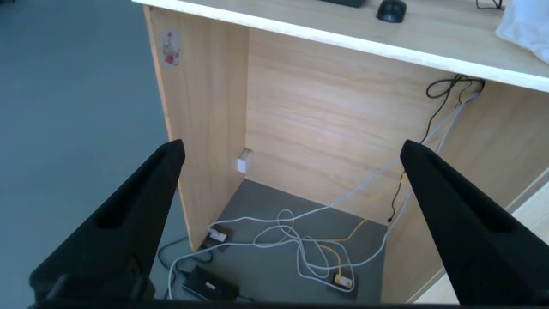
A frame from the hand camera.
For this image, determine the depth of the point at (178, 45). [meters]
0.64
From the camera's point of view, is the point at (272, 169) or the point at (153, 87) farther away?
point at (153, 87)
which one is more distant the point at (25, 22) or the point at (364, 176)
point at (25, 22)
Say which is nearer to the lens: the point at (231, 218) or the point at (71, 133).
point at (231, 218)
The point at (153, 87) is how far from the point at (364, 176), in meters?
1.44
